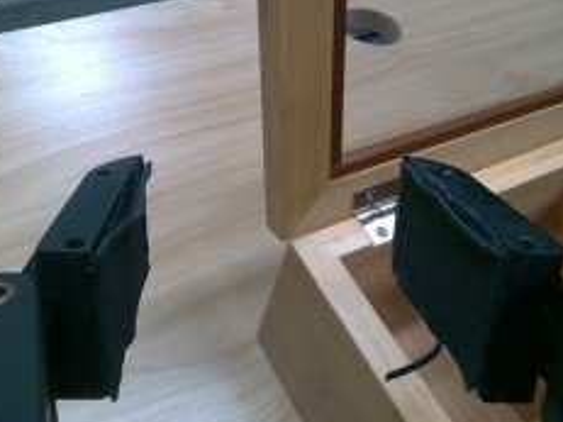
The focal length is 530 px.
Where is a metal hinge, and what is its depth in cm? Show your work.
Location: (376, 201)
Endpoints: (376, 186), (376, 245)
Size in pixels = 245 - 186 = 59 px
True size: about 2.1 cm
Depth = focal length * true size / size in pixels = 530 * 2.1 / 59 = 18.9 cm
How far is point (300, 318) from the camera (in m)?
0.184
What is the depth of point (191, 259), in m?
0.252
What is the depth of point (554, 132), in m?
0.221
